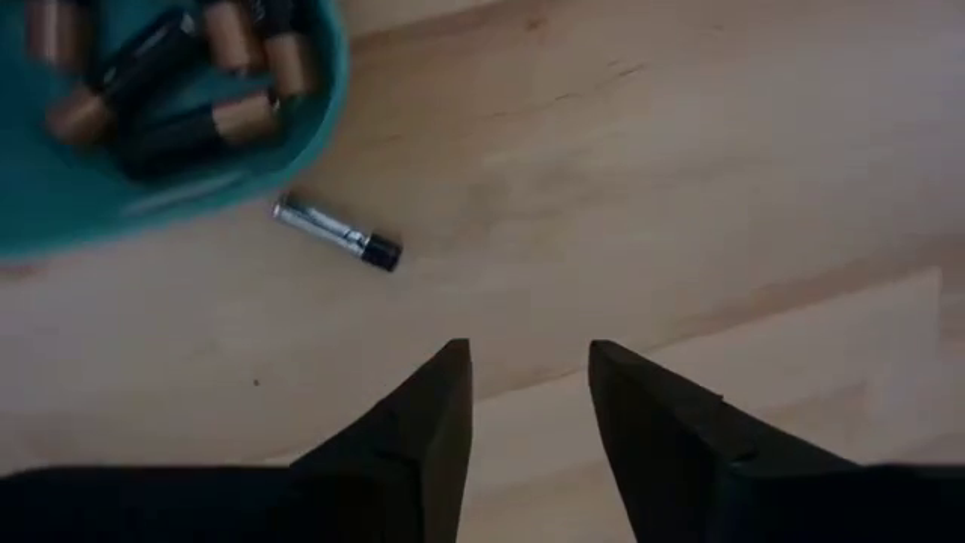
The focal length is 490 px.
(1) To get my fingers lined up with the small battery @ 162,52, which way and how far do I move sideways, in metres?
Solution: left: 0.101
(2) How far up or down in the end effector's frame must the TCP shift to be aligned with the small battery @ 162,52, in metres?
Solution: up: 0.068
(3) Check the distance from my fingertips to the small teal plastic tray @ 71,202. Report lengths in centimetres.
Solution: 12.5
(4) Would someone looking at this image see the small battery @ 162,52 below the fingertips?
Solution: no
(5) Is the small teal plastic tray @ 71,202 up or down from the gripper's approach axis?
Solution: up
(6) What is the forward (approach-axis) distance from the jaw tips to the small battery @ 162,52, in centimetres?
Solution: 5.2
